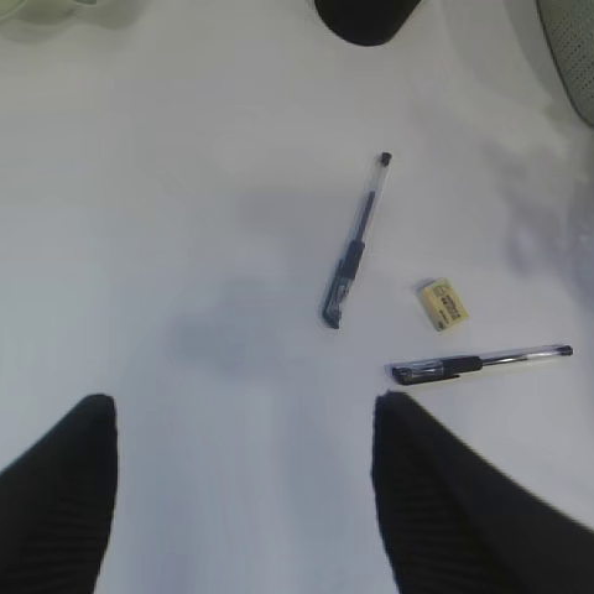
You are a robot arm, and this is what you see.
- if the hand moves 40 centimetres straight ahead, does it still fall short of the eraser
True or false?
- False.
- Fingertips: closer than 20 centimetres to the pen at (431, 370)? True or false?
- False.
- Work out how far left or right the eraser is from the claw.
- Right: 14.0 centimetres.
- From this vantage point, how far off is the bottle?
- 48.3 centimetres.
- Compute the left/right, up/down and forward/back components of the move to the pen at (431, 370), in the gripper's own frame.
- Right: 12.8 centimetres, down: 13.6 centimetres and forward: 26.3 centimetres.
